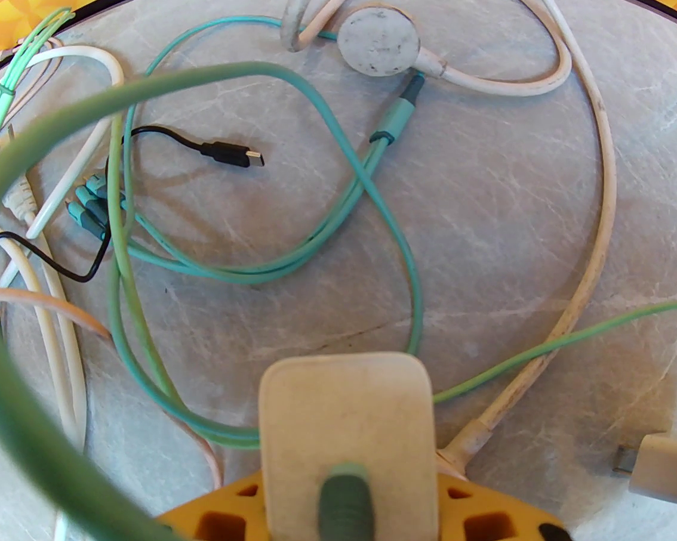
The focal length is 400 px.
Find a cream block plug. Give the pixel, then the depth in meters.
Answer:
[344,420], 0.067 meters

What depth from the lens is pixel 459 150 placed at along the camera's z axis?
16.6 centimetres

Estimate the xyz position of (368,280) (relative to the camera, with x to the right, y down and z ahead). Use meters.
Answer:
(0.012, 0.004, 0.156)

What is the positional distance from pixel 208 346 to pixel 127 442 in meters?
0.061

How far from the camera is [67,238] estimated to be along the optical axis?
6.35 inches

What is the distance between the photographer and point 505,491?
0.138m

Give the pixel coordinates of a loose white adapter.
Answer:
(671, 467)

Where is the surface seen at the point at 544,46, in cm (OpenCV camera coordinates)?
(11.9, -13.2, 18.0)

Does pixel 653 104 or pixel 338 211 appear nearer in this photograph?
pixel 338 211

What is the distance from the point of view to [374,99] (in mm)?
171

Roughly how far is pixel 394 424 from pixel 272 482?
2.4cm

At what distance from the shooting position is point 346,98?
0.172 meters

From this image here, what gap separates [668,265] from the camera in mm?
155

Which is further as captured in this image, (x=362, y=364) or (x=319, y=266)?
(x=319, y=266)

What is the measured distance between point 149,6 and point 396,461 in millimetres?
277

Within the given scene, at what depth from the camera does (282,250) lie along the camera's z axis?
159mm

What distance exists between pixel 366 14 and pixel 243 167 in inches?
3.33

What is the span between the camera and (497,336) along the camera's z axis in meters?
0.151
